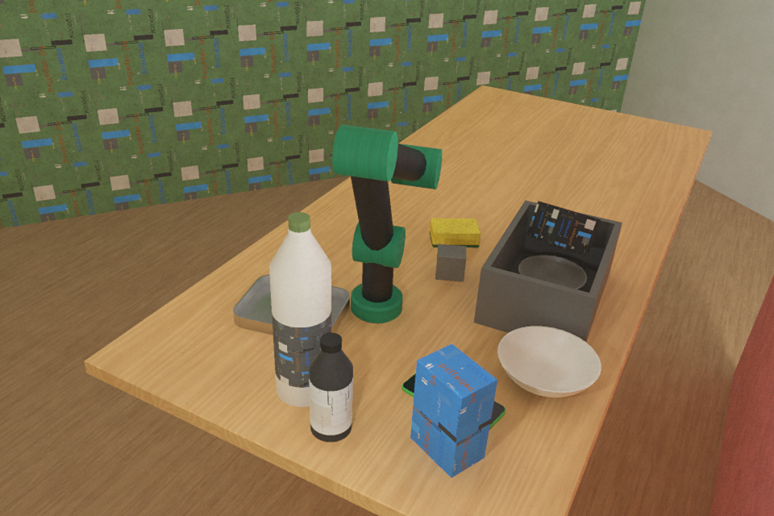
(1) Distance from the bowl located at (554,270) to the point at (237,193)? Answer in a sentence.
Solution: The estimated distance from the bowl located at (554,270) to the point at (237,193) is 2496 mm.
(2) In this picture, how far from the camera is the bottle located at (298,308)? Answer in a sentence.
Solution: Looking through the camera, the bottle located at (298,308) is about 973 mm away.
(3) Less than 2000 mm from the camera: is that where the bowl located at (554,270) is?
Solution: yep
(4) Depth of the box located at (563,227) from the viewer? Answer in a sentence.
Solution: Seen from the camera, the box located at (563,227) lies at a depth of 1287 mm.
